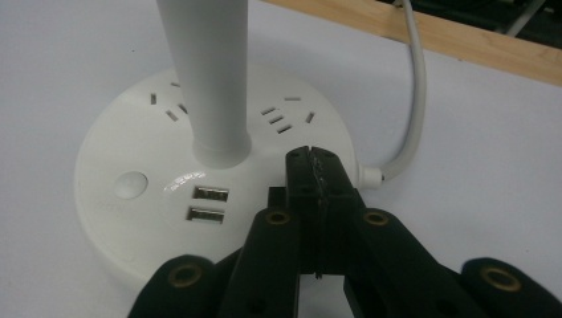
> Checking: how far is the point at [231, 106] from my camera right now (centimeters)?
Approx. 9.5 cm.
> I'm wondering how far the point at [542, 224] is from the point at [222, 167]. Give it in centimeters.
Approx. 16.5 cm.
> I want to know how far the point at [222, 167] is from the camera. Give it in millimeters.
Approx. 115 mm.
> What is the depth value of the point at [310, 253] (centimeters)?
Approx. 7.8 cm.
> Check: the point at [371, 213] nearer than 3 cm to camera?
No.
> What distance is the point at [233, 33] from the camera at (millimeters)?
Approx. 75 mm.
